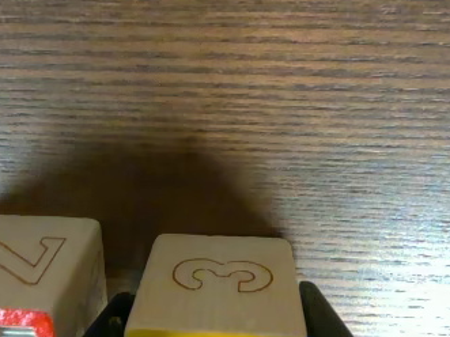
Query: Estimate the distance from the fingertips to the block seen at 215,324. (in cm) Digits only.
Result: 2.4
